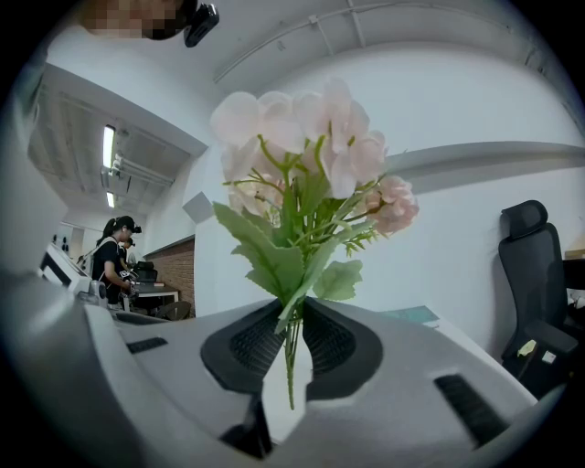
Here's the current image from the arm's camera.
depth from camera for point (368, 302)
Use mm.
It's 586 millimetres away.
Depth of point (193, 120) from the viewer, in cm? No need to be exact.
Approximately 93 centimetres.
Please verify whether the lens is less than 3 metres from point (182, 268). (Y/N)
Y
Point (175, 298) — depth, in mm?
I'd estimate 1523 millimetres.
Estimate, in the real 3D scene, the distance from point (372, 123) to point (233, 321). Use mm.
roughly 926 millimetres
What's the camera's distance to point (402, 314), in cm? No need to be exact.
44 centimetres, roughly.
